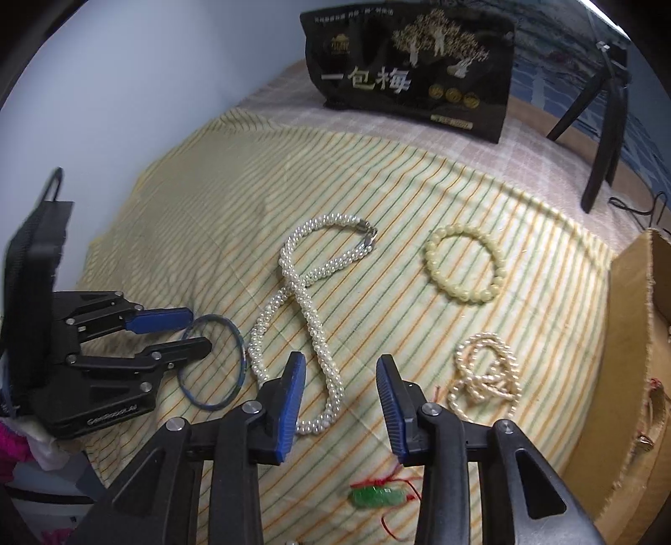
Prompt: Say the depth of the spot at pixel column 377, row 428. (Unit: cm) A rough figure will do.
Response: 13 cm

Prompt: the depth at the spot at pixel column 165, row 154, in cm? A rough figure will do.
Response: 30 cm

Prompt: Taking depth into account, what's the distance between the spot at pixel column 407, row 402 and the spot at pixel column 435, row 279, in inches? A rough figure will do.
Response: 4 in

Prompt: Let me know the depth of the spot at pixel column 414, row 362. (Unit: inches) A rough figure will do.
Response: 6 in

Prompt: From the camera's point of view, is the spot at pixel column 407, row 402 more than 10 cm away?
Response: no

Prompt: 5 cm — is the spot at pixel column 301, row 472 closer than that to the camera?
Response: no

